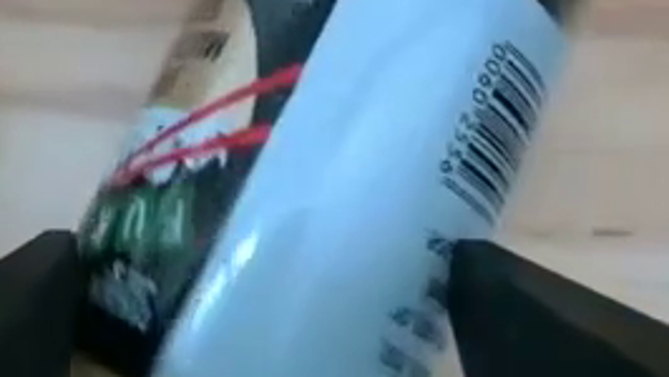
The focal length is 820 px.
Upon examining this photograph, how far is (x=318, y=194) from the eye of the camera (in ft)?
0.34

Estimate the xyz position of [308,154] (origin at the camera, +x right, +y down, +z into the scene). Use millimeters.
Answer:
(-4, -4, 103)

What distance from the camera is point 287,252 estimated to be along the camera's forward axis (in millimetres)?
101

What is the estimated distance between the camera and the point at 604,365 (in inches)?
3.10

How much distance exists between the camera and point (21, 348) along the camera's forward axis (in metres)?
0.08

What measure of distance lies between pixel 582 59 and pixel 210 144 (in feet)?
0.31

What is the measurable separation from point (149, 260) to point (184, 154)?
0.046 ft

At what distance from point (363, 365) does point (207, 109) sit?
37 mm

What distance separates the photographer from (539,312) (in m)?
0.09

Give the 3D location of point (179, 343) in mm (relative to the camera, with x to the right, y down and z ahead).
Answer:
(-19, 18, 97)

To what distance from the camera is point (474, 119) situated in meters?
0.11

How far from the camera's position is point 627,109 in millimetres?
170

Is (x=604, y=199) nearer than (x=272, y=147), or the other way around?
(x=272, y=147)

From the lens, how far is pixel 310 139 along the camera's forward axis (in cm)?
10.3

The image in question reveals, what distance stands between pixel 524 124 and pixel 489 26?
0.01 metres

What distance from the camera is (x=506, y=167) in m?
0.12

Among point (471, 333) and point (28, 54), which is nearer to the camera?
point (471, 333)

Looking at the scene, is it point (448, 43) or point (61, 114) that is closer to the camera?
point (448, 43)

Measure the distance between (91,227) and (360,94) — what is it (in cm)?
4.0

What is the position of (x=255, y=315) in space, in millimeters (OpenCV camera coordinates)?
(-10, 15, 99)

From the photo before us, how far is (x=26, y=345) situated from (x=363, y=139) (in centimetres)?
4.8
